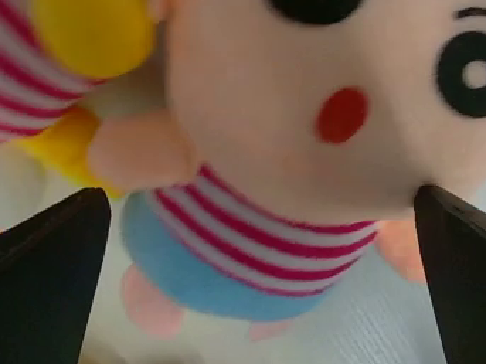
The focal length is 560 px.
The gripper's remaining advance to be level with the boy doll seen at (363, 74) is 0.010m.
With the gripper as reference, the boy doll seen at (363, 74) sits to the right.
